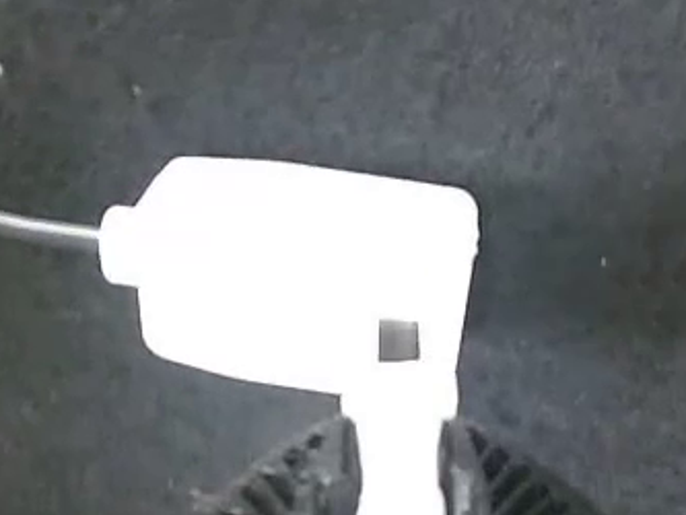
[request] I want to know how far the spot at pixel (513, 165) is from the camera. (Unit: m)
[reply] about 0.140 metres
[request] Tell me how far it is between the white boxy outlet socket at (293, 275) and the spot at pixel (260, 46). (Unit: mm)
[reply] about 33 millimetres
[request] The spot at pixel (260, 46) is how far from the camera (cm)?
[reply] about 13.8 centimetres
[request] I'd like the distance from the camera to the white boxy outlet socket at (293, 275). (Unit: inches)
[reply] about 5.4 inches
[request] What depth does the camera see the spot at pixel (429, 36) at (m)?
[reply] about 0.132 metres
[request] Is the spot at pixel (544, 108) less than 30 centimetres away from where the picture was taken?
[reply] yes
